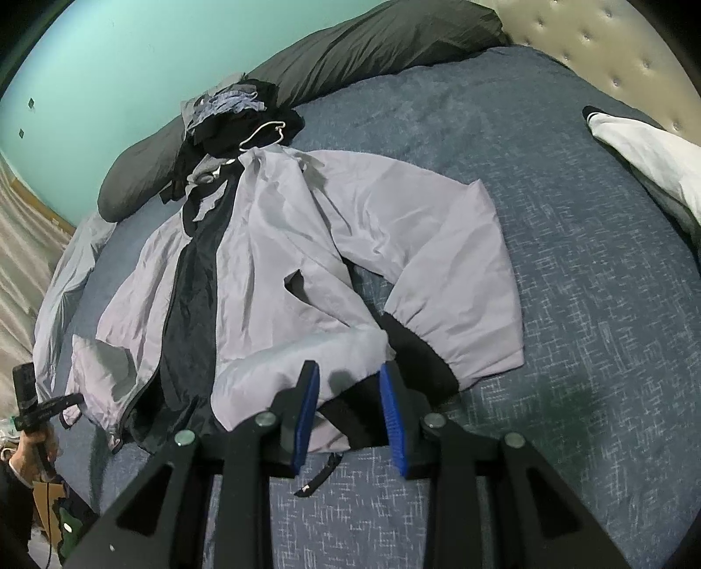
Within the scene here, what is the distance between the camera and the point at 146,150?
2.429 feet

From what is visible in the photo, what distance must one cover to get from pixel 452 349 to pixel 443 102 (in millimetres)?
505

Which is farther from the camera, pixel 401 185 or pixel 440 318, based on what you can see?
pixel 401 185

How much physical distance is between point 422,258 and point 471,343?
8.8 cm

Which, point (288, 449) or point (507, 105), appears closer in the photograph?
point (288, 449)

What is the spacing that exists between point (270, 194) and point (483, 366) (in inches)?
12.35

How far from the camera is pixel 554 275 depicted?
0.19 metres

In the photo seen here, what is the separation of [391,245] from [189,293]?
311 mm

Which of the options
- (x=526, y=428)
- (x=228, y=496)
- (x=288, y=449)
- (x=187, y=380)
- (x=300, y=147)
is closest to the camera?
(x=228, y=496)

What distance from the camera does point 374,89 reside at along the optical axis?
55.5cm

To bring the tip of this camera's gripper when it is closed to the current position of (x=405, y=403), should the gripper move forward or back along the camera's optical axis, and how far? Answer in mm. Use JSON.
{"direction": "back", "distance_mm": 43}

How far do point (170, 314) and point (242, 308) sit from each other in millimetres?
180

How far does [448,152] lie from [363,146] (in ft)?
0.51

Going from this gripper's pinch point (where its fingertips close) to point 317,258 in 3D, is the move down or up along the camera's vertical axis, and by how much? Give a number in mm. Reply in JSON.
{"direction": "up", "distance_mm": 77}

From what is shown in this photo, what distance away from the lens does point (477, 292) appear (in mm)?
185

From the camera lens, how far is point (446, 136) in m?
0.35

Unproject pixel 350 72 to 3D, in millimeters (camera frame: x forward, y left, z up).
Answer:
(588, -3, 683)

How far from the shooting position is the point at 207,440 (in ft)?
0.23

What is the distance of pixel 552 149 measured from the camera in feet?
0.83

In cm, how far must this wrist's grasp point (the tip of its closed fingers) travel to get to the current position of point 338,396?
2.2

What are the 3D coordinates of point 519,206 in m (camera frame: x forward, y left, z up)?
(0.240, -0.190, 0.103)

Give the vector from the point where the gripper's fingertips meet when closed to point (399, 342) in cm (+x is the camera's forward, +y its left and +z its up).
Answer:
(7.1, -3.7, 0.3)

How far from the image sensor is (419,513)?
0.14 meters

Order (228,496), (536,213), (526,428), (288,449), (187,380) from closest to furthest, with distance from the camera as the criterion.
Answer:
(228,496) → (288,449) → (526,428) → (536,213) → (187,380)

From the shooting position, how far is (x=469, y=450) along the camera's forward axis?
0.199ft

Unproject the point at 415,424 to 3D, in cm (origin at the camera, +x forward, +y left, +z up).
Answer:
(7.6, -2.1, -4.0)

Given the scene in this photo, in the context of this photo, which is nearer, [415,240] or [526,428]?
[526,428]
